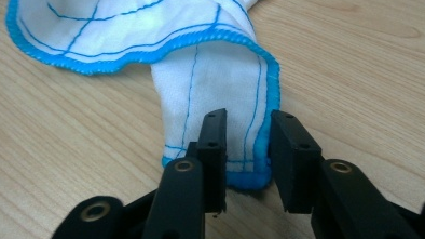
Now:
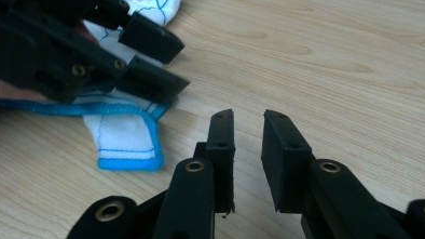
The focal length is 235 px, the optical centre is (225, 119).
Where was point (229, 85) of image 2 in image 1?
[313, 72]
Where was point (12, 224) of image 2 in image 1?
[38, 233]
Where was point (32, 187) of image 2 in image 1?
[63, 185]
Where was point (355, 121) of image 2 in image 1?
out of view
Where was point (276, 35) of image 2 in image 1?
[371, 8]
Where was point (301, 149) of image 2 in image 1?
on the gripper
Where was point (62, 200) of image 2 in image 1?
hidden
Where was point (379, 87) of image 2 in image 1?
out of view
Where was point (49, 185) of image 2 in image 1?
[83, 185]
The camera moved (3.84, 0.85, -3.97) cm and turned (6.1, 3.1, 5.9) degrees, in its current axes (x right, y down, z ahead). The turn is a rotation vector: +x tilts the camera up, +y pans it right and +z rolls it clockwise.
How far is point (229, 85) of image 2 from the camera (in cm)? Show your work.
In image 1: (313, 72)
Lens distortion: small
With the camera's turn undone = (313, 72) rotated by (-6.1, -3.1, -5.9) degrees = (294, 90)
Disparity in x = 294 - 229 = 65 px
Pixels from centre = 294 - 225 = 69 px
Depth = (focal length * move right - pixels from centre * move ahead) / disparity = (235 * 3.84 - 69 * (-3.97)) / 65 = (902.4 - (-273.93)) / 65 = 1176.33 / 65 = 18.1 cm
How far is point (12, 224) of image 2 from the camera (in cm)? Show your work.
In image 1: (38, 233)
Lens distortion: small
With the camera's turn undone = (38, 233) rotated by (-6.1, -3.1, -5.9) degrees = (18, 294)
Disparity in y = 294 - 224 = 70 px
Pixels from centre = 294 - 119 = 175 px
Depth = (focal length * move down - pixels from centre * move ahead) / disparity = (235 * 0.85 - 175 * (-3.97)) / 70 = (199.75 - (-694.75)) / 70 = 894.5 / 70 = 12.8 cm
